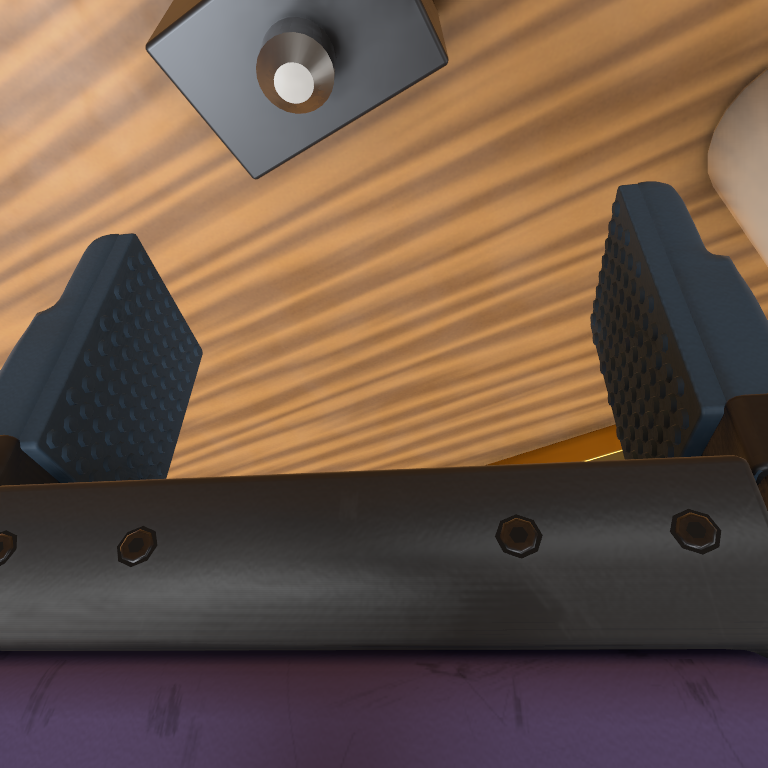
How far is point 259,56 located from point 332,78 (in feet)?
0.080

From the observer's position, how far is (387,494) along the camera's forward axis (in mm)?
67

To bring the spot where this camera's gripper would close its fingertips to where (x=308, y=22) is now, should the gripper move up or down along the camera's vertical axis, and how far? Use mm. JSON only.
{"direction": "up", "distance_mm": 97}

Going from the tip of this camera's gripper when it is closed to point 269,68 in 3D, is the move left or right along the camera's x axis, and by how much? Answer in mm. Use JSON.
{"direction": "left", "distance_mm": 36}

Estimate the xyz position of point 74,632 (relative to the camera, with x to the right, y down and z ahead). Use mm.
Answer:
(-33, 26, 62)

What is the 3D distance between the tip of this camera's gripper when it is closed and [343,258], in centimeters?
21.2

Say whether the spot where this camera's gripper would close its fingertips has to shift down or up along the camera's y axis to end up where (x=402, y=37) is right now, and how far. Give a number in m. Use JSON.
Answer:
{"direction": "up", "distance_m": 0.097}

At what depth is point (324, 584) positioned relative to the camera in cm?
6.2

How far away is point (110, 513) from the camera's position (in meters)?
0.071

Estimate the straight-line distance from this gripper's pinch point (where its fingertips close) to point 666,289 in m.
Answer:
0.060

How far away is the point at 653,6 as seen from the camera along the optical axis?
24.1 centimetres

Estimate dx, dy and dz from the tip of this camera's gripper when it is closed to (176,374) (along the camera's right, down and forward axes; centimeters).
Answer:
(-4.6, 2.1, 0.4)

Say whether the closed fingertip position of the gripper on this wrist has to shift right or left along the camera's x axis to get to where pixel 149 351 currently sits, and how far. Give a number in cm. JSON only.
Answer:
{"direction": "left", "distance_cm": 4.7}

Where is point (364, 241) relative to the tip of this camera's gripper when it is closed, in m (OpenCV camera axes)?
(-0.009, -0.056, 0.197)

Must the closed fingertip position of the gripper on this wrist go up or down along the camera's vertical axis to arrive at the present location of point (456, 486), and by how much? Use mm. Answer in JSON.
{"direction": "down", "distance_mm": 34}

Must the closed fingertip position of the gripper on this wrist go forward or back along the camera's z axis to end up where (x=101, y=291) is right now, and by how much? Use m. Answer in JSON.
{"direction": "back", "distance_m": 0.020}

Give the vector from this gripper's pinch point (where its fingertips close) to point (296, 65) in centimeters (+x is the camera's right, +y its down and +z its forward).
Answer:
(-2.7, -7.9, 5.8)

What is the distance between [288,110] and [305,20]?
28 mm

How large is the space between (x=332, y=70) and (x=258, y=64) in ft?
0.080

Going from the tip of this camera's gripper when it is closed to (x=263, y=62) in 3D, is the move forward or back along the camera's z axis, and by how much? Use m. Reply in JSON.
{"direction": "forward", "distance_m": 0.061}
